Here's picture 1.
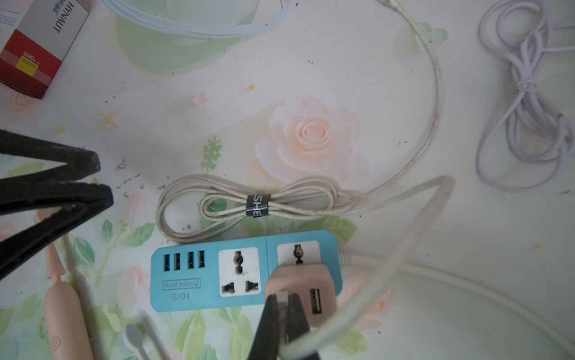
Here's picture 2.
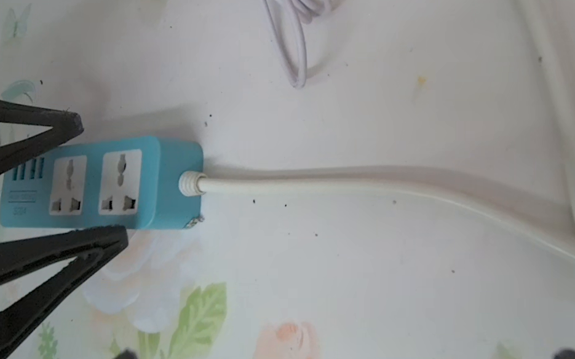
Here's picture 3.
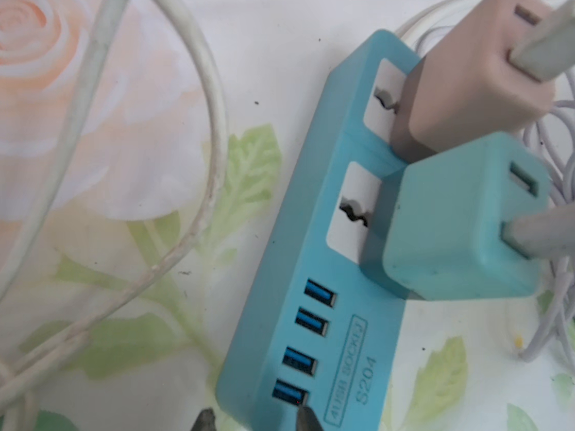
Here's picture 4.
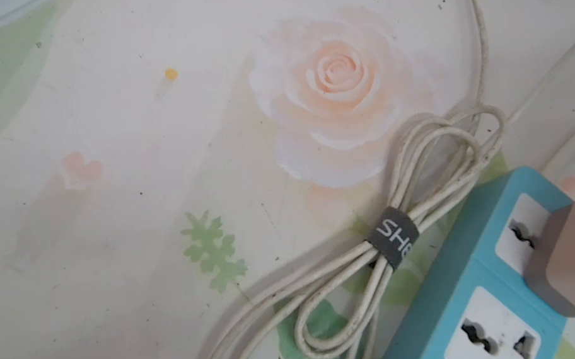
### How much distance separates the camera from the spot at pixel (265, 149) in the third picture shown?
Roughly 0.153 metres.

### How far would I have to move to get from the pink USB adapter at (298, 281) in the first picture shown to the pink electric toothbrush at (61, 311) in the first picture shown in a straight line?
approx 0.234 metres

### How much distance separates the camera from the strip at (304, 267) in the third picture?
Estimated at 0.116 metres.

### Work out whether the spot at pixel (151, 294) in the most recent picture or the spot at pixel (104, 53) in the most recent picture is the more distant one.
The spot at pixel (104, 53) in the most recent picture, I'd say.

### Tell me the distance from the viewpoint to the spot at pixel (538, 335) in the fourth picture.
Around 0.173 metres.

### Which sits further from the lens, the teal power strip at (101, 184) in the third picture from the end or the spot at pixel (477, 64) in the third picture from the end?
Farther: the teal power strip at (101, 184) in the third picture from the end

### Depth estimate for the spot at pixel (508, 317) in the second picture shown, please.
About 0.159 metres.

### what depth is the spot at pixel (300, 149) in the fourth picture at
Somewhere near 0.211 metres.

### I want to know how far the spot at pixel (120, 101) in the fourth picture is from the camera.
The camera is 0.200 metres from the spot at pixel (120, 101) in the fourth picture.

